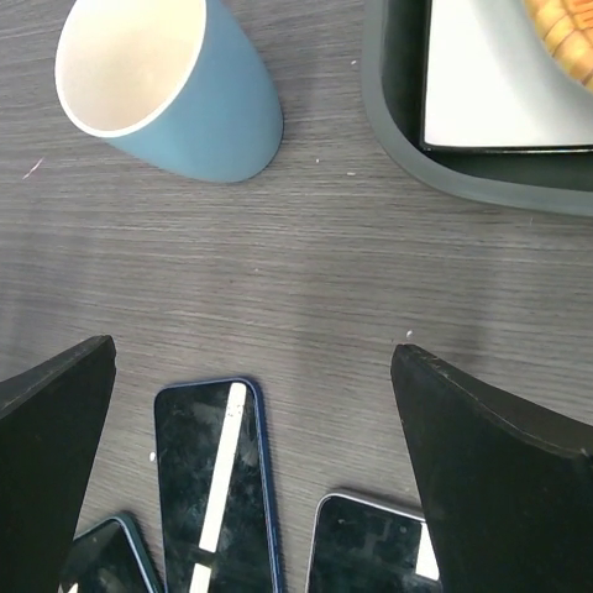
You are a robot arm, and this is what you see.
Prompt: In the left-right direction, how far is the blue-edged smartphone located at x=108, y=561 from the fingers? No need to be exact.
Response: For the blue-edged smartphone located at x=108, y=561: 91 millimeters left.

Prompt: hmm, the phone located at x=213, y=451... left of my hand or right?
Response: The phone located at x=213, y=451? left.

Prompt: How far does the arm still need to advance before the fingertips are even with the phone located at x=213, y=451? No need to be exact.
Response: Still 25 millimeters.

